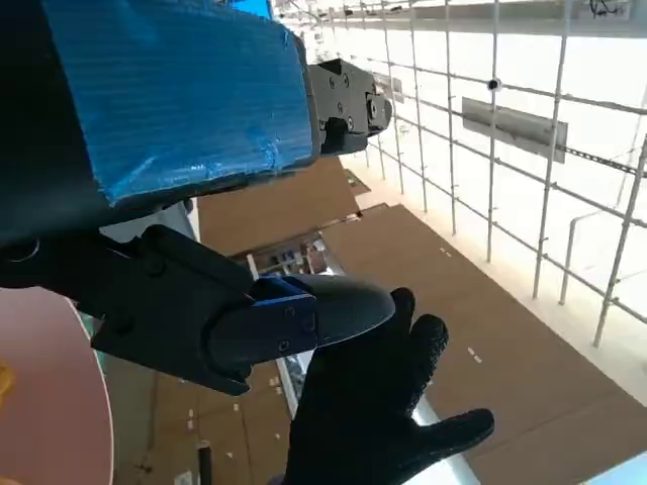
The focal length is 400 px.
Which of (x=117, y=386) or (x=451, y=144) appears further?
(x=451, y=144)

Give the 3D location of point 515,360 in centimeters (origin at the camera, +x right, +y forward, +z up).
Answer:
(117.2, 239.4, -70.1)

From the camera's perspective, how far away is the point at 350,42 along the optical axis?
5.036m

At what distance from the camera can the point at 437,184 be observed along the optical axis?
4310 mm

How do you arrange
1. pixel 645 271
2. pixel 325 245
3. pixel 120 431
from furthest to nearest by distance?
pixel 325 245, pixel 645 271, pixel 120 431

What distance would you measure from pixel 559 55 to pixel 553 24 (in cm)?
21.2

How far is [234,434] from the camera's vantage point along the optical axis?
7.738ft

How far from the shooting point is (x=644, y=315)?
8.666ft

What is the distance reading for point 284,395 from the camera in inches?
101.51

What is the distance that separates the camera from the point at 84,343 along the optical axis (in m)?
0.304

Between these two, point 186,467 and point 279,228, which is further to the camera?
point 279,228

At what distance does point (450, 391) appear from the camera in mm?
2330

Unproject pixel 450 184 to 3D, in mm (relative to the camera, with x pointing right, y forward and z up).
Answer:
(1348, 4166, 637)

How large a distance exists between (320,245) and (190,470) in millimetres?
2383

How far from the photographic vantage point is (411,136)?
4.558 meters

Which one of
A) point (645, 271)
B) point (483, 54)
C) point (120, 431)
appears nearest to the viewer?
point (120, 431)

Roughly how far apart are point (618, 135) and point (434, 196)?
218.2 centimetres

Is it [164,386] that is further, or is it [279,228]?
[279,228]

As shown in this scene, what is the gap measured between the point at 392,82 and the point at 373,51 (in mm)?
490

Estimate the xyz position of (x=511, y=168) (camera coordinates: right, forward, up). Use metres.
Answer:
(1.563, 3.265, 0.636)

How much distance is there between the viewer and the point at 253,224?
13.179ft

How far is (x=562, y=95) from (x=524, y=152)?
1.936 feet

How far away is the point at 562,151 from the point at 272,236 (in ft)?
8.534
